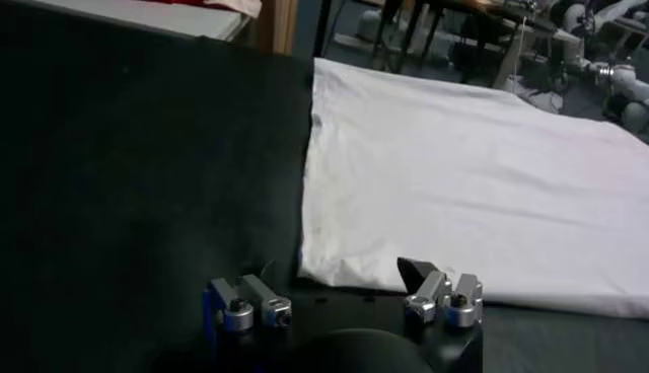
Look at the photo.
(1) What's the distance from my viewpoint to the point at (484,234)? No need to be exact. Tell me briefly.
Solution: 13 in or so.
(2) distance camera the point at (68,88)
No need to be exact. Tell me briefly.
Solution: Around 14 in.
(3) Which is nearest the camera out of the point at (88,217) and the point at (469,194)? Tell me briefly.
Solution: The point at (88,217) sits closer.
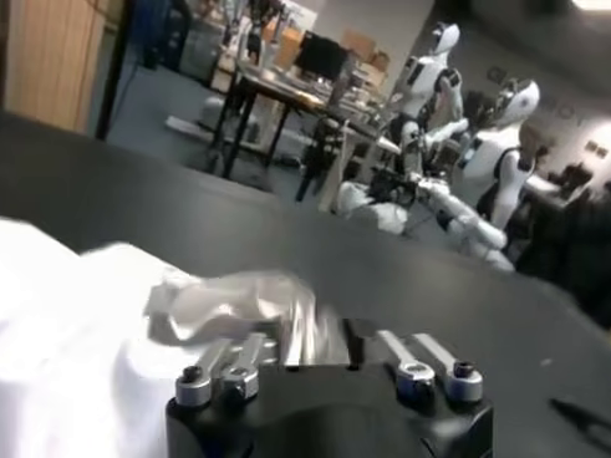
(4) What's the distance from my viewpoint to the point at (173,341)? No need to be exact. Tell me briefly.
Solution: 11 in or so.
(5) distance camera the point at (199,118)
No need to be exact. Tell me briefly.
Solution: Around 157 in.
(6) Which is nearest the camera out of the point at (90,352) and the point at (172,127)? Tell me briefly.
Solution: The point at (90,352) sits closer.
